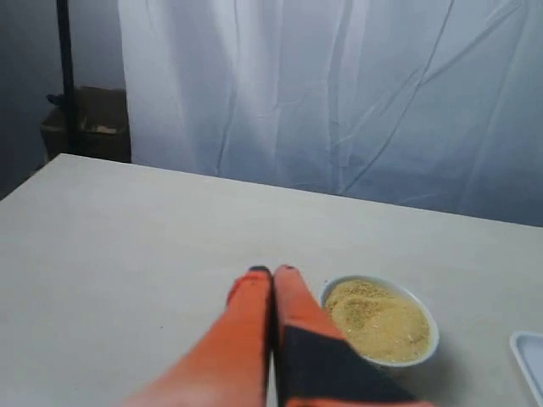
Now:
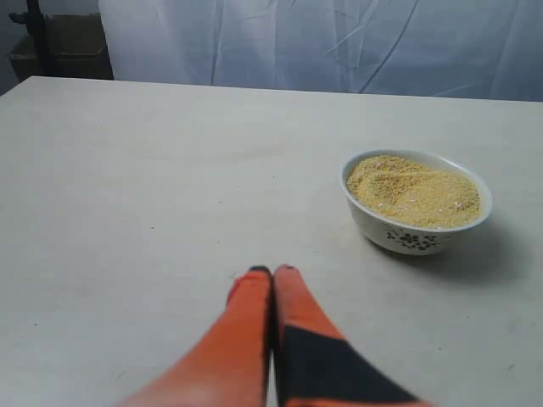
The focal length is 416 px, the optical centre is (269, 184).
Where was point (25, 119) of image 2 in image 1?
[55, 203]
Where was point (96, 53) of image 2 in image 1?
[118, 132]
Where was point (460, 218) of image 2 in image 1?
[411, 351]
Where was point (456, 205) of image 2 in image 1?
[410, 338]
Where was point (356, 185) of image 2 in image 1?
[332, 308]
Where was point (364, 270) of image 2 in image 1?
hidden
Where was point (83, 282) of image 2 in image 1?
[102, 380]
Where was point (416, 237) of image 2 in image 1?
[374, 367]
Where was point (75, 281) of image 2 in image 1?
[96, 378]
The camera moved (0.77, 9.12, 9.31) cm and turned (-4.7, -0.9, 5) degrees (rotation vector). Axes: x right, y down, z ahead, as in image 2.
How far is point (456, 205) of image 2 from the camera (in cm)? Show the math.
In image 1: (410, 338)
Lens distortion: small
With the camera's turn undone = (410, 338) rotated by (4.7, 0.9, -5) degrees = (425, 288)
Shift in y = 288 − 205 = 83 px
Pixels from centre = 288 − 184 = 104 px
Depth = (focal length × move down − pixels from centre × move ahead) / shift = (416 × 9.12 − 104 × 9.31) / 83 = (3793.92 − 968.24) / 83 = 2825.68 / 83 = 34.0 cm
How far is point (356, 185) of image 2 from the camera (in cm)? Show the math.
In image 1: (332, 308)
Lens distortion: small
With the camera's turn undone = (332, 308) rotated by (4.7, 0.9, -5) degrees = (346, 266)
Shift in y = 266 − 185 = 81 px
Pixels from centre = 266 − 184 = 82 px
Depth = (focal length × move down − pixels from centre × move ahead) / shift = (416 × 9.12 − 82 × 9.31) / 81 = (3793.92 − 763.42) / 81 = 3030.5 / 81 = 37.4 cm
